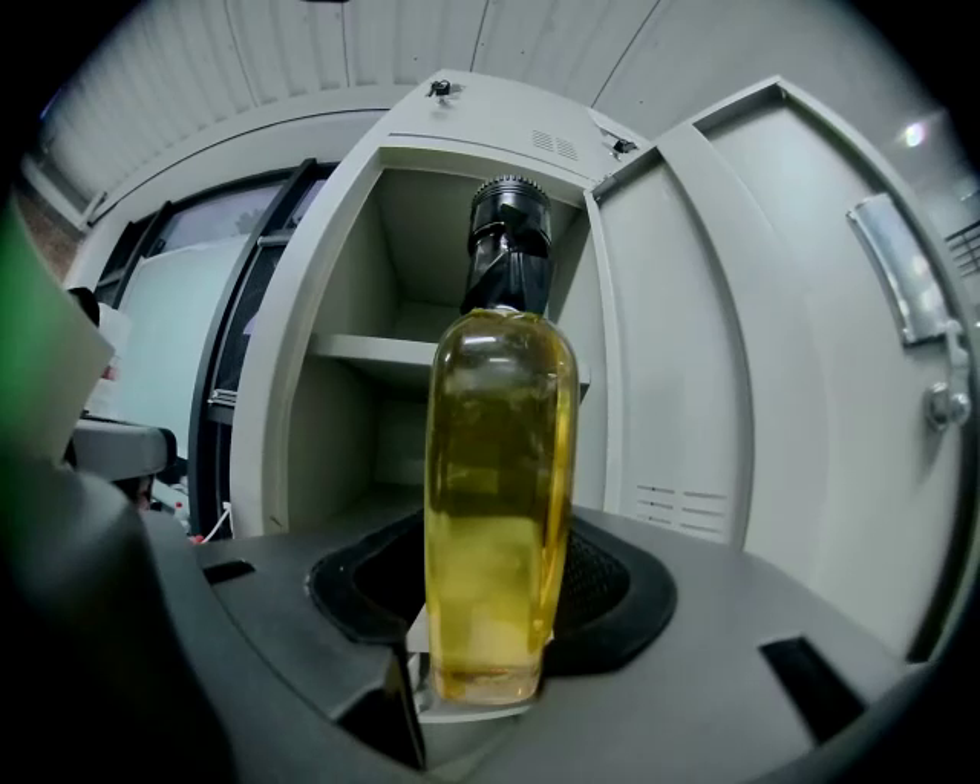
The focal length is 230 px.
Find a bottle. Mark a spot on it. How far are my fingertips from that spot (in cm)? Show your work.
Where the fingertips would meet: at (477, 496), depth ≈ 10.7 cm
Bottle: at (506, 374), depth ≈ 6.2 cm
Ahead = object depth − fingertip depth = 6.2 − 10.7 = -4.5 cm
Right of the fingertips ≈ 1.1 cm
Down from the fingertips ≈ -5.7 cm
Distance = √(ahead² + right² + down²) = √((-4.5)² + 1.1² + (-5.7)²) = 7.3 cm
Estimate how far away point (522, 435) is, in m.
0.061
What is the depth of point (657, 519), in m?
0.131
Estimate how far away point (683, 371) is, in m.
0.136
